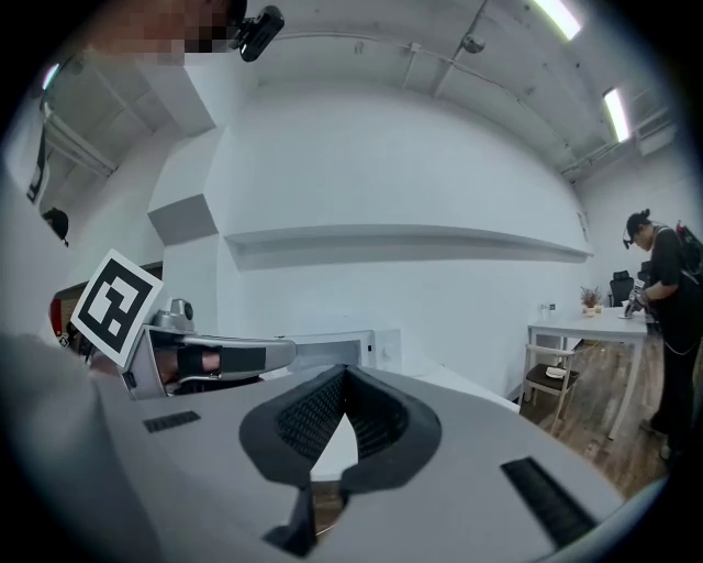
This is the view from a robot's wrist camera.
> Tell me the distance from the viewpoint to the spot at pixel 411,154. (Unit: centimeters)
85.1 centimeters
> Need depth of the microwave at 357,349 from the camera. (Unit: centimeters)
61.0 centimeters
> Next: the spot at pixel 232,243 or the spot at pixel 489,284, which is closer to the camera?
The spot at pixel 232,243
> Check whether the distance from the camera to the spot at pixel 499,327 exceeds 220 centimeters.
No
> What's the difference between how far the spot at pixel 379,235 is and how far the spot at pixel 214,192 is from the camera? (Unit: centimeters)
32.8 centimeters
> Checking: how far is the spot at pixel 350,138 from my camera right now? (Unit: centimeters)
81.8 centimeters
> how far is it the spot at pixel 411,154 to the microwave at 357,349
(Unit: centimeters)
112.4 centimeters
